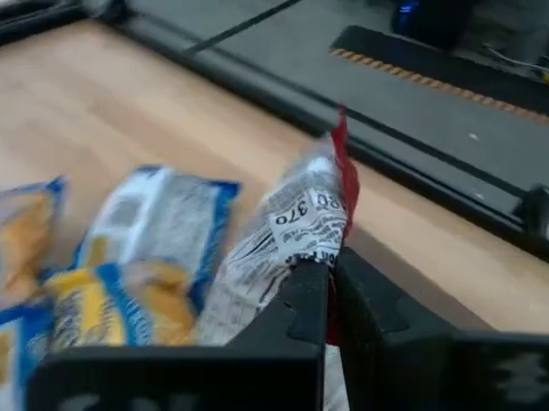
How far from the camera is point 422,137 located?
1.889 meters

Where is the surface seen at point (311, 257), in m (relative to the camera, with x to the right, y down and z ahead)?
(0.010, 0.014, 0.096)

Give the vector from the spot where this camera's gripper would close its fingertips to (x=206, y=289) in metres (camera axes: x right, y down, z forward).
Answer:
(-0.068, 0.047, 0.182)

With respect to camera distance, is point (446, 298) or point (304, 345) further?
point (446, 298)

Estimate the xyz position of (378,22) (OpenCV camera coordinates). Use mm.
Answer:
(772, -1367, 2723)

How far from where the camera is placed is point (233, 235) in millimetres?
364

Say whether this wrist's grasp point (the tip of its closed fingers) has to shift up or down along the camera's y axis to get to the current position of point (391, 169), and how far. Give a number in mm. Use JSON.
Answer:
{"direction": "up", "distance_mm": 61}

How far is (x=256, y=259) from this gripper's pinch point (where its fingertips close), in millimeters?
21

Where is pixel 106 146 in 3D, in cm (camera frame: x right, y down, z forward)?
(-18.9, -6.6, 42.6)

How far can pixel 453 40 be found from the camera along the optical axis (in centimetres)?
249.4

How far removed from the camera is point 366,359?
0.233ft

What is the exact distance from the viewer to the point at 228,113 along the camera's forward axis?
1.576 ft

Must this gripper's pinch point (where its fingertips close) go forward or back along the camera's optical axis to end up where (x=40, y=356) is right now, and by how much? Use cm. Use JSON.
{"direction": "forward", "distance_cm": 14.3}

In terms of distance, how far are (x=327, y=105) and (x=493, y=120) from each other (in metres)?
0.955

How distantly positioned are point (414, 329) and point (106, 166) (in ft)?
1.333

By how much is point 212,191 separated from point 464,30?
2847 mm

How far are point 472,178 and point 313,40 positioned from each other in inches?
55.04

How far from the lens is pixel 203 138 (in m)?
0.446

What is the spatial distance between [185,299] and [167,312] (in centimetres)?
1.7

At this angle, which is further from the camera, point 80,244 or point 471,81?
point 471,81

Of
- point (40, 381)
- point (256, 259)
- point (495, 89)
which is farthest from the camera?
point (495, 89)

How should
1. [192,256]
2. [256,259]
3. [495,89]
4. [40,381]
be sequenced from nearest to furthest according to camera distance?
[40,381] → [256,259] → [192,256] → [495,89]

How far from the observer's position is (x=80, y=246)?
1.017 ft

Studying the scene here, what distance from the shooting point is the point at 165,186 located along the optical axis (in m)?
0.339

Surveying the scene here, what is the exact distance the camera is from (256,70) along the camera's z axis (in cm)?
221.1

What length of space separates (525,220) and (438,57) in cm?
246.1
